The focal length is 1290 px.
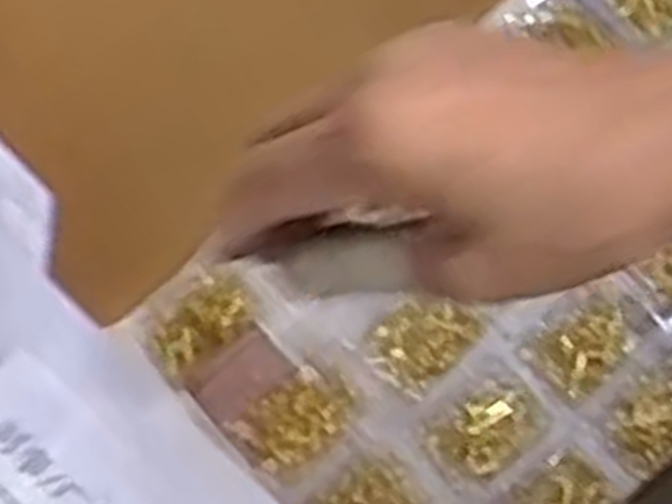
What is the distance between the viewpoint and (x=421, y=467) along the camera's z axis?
0.782m

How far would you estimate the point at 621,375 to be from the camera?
78.8cm

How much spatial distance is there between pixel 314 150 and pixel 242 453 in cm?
51.6

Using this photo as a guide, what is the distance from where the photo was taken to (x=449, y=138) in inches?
11.82

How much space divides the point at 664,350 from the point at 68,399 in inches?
17.71

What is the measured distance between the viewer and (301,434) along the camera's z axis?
0.801m

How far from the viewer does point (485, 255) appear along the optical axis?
31.2 cm

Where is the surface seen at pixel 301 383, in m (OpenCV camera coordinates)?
(-0.020, 0.081, 0.806)

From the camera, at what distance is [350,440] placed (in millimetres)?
792

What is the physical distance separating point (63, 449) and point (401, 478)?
37.1cm

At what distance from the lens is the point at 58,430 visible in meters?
0.443

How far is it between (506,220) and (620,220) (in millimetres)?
30

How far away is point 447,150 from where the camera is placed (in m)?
0.301

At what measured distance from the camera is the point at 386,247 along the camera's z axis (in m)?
0.338

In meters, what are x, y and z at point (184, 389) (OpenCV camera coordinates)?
(-0.092, 0.086, 0.826)

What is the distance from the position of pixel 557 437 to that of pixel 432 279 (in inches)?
18.71

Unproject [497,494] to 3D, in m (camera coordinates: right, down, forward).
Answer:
(0.097, 0.146, 0.769)
